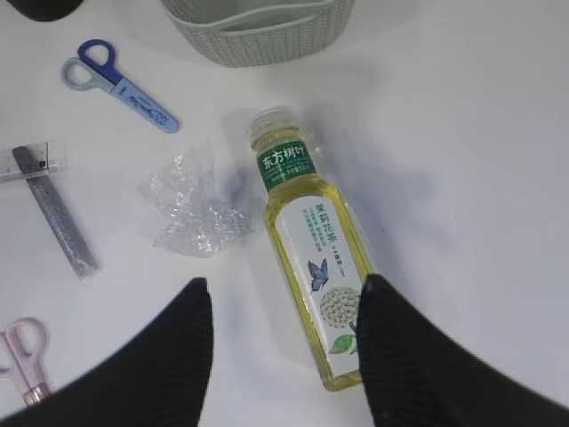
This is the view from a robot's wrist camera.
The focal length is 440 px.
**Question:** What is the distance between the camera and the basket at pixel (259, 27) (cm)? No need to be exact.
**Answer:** approximately 31 centimeters

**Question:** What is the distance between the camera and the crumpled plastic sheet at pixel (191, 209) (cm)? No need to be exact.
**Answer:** approximately 37 centimeters

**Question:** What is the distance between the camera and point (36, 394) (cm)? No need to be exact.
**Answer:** approximately 35 centimeters

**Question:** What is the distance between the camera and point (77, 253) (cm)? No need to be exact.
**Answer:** approximately 36 centimeters

